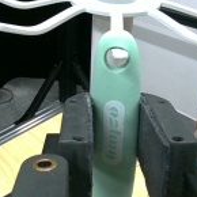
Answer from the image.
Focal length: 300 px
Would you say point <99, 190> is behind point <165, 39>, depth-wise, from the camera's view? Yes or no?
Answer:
No.
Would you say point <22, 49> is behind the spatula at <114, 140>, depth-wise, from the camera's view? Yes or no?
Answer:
Yes.
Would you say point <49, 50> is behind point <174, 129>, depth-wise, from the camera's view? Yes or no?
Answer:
Yes.
